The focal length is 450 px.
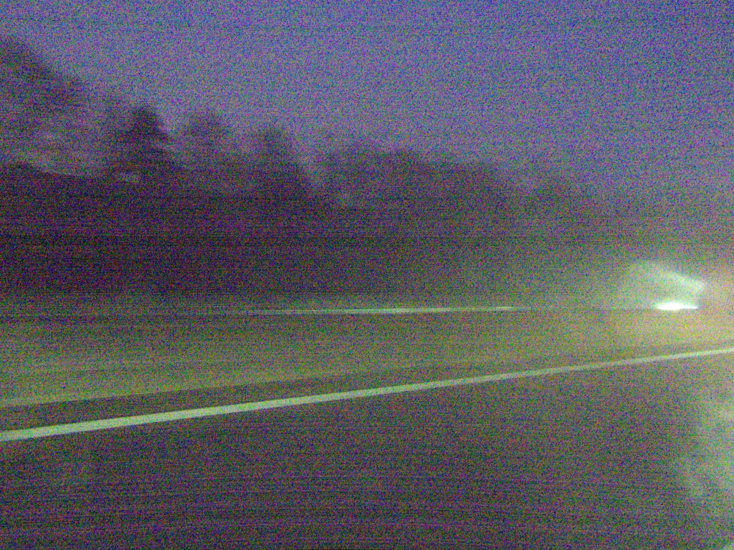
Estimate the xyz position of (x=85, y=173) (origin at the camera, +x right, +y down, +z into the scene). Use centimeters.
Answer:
(-2343, -812, 3652)

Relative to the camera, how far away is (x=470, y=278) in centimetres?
4497

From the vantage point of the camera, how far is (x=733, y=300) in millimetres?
15368

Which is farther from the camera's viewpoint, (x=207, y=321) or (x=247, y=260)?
(x=247, y=260)

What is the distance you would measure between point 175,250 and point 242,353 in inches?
1135

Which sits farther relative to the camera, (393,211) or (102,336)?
(393,211)

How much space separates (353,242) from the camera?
46.9 metres

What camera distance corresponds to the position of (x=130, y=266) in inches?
1131

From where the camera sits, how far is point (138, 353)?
18.8ft

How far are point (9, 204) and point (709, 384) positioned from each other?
34.2 meters

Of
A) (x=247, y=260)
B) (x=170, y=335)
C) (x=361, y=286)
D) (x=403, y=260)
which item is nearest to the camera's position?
(x=170, y=335)

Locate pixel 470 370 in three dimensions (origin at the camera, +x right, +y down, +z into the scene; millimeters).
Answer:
(1669, 1487, 7381)

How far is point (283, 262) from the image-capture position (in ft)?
118

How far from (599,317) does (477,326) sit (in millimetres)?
3972

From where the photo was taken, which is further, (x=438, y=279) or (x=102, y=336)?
(x=438, y=279)

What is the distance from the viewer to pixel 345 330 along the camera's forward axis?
7.47 metres

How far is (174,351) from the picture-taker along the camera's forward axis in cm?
600

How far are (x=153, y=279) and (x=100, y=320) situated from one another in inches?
1025

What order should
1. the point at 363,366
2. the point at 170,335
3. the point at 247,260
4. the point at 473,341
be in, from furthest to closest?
the point at 247,260, the point at 473,341, the point at 363,366, the point at 170,335

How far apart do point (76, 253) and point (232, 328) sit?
2725 centimetres

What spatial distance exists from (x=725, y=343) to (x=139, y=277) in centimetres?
2930

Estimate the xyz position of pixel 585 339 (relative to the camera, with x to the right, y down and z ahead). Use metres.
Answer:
(5.01, 1.42, 10.63)

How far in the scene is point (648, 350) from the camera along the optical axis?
32.8 ft
